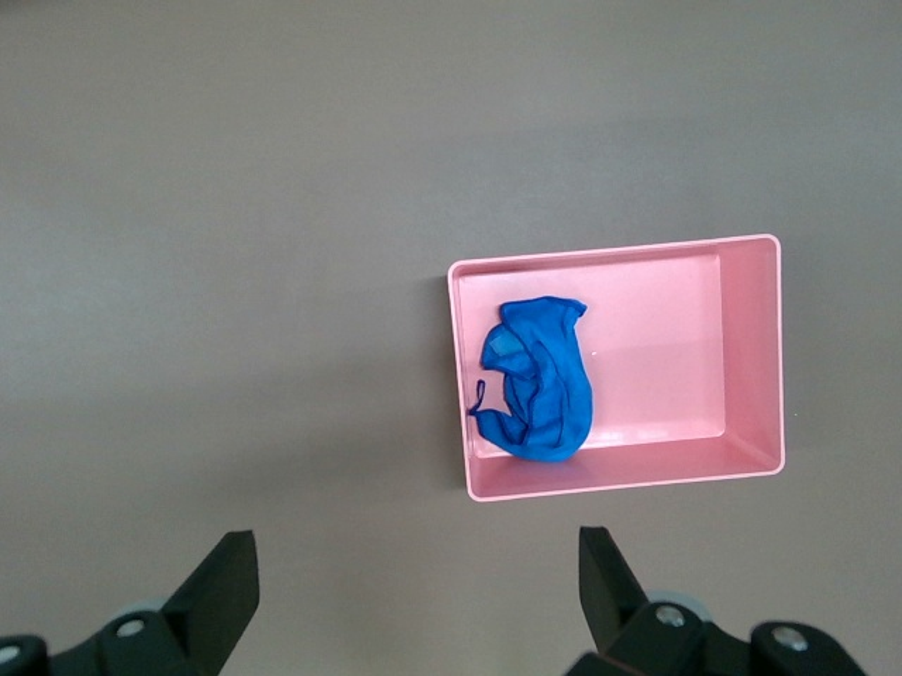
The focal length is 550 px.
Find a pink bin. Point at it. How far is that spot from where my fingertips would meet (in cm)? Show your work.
Where the fingertips would meet: pixel (418, 538), depth: about 16.4 cm
Pink bin: pixel (678, 331), depth: about 63.2 cm
Forward = object depth - fingertip depth = 63.2 - 16.4 = 46.8 cm
Right of the fingertips: about 27.1 cm
Down from the fingertips: about -7.0 cm
Straight-line distance = sqrt(forward^2 + right^2 + down^2) = sqrt(46.8^2 + 27.1^2 + (-7.0)^2) = 54.5 cm
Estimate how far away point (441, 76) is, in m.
0.597
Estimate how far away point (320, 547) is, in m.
0.662
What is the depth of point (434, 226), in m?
0.617
